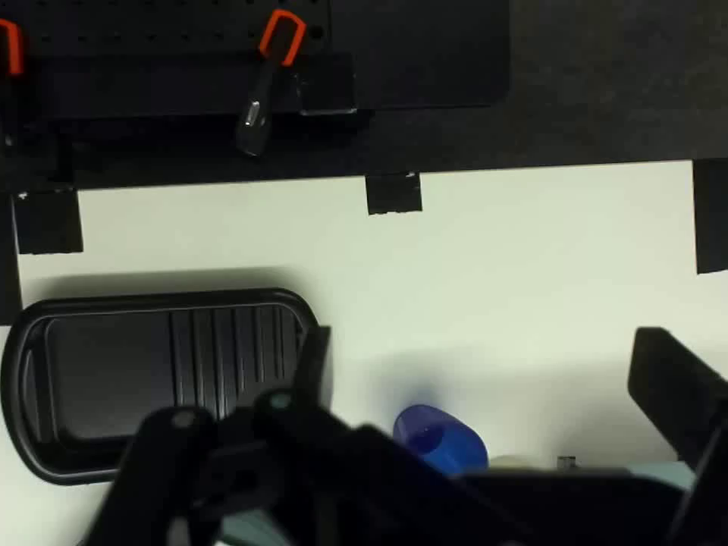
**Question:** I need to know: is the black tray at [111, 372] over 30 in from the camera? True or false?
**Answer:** False.

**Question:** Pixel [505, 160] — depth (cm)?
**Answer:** Approx. 119.6 cm.

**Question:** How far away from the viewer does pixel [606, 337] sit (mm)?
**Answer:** Approx. 543 mm.

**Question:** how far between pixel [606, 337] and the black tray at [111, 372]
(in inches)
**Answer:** Approx. 18.1 in.

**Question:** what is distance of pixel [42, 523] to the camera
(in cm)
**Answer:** Approx. 48.5 cm.

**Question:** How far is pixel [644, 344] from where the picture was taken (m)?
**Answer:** Approx. 0.151 m.

